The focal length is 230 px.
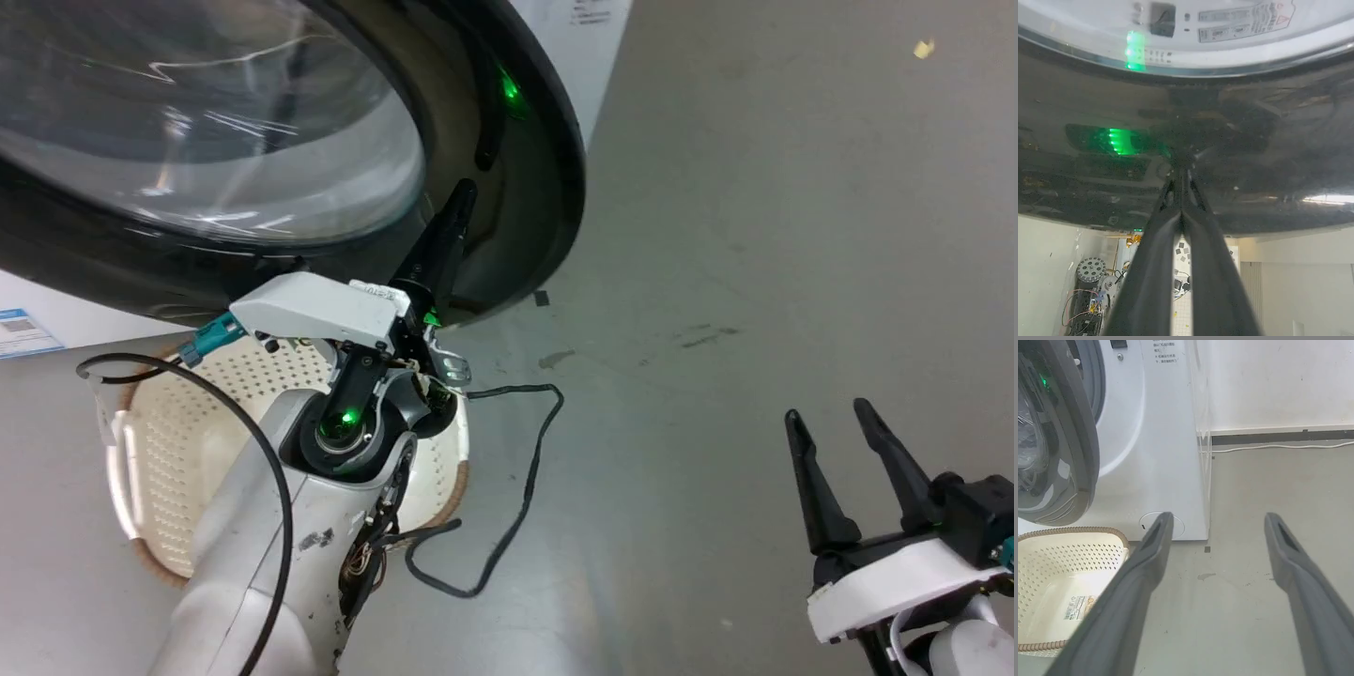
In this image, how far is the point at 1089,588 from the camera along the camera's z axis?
0.596 meters

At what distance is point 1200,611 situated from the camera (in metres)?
0.520

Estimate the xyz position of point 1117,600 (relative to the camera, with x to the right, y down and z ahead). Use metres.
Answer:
(-0.021, 0.028, 0.071)

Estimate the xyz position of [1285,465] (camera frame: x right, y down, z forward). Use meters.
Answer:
(0.378, -0.161, 0.842)

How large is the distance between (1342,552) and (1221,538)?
325 millimetres

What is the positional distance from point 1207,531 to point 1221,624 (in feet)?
0.718

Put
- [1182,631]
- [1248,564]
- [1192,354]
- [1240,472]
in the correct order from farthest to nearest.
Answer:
[1240,472] > [1248,564] > [1182,631] > [1192,354]

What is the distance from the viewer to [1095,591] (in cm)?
58.6

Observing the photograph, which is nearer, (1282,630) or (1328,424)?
(1282,630)

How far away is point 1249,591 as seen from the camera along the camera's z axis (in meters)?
0.532

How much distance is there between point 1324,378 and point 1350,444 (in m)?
0.300

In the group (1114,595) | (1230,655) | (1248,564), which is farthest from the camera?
(1248,564)

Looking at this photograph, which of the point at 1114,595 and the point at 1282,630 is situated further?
the point at 1282,630

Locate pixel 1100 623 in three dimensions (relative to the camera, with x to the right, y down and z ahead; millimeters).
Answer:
(-23, 31, 65)

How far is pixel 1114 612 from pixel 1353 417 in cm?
111.6

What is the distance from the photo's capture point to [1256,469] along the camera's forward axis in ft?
2.790

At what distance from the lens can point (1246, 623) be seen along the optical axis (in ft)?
1.592

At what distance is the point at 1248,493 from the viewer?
764mm

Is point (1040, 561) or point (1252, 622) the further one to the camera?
point (1040, 561)

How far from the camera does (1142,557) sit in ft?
0.289

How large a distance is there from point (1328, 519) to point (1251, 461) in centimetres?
37.7

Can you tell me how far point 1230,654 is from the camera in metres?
0.447

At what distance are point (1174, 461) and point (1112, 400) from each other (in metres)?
0.144
